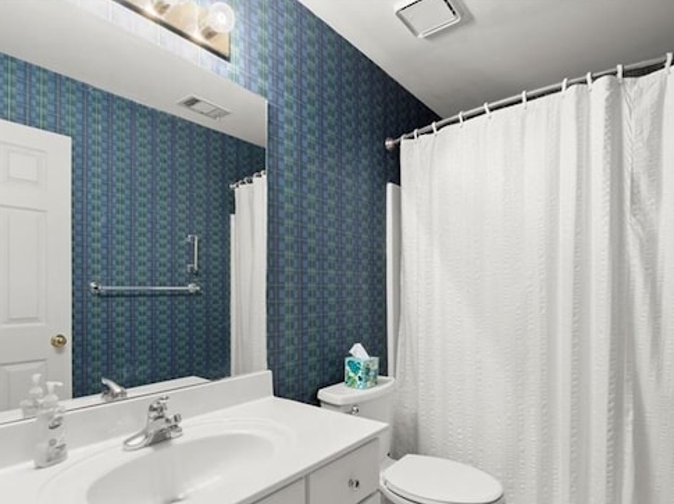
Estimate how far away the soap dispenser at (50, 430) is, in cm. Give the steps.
Endpoints: (50, 381), (50, 466)
Physical span ≈ 18.5 cm
Span in pixels = 466 - 381 = 85 px
Focal length ≈ 420 px
Depth = focal length * physical span / span in pixels = 420 * 18.5 / 85 = 91.4 cm
